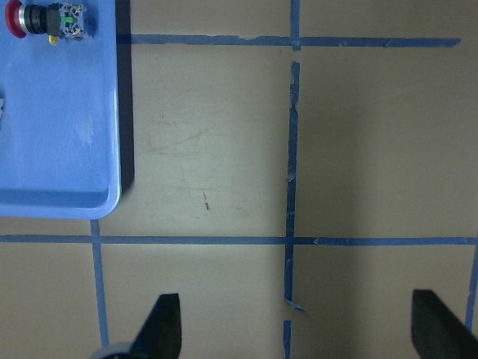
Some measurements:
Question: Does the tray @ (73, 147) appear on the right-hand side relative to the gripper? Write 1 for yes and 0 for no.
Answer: 0

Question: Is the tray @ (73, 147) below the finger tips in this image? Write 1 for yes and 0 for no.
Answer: 0.

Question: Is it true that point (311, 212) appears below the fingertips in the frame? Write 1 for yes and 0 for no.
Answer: 0.

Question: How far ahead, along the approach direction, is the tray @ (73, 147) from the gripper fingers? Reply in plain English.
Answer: Depth-wise, along the approach, the tray @ (73, 147) lies in front of the fingers by 28.8 cm.

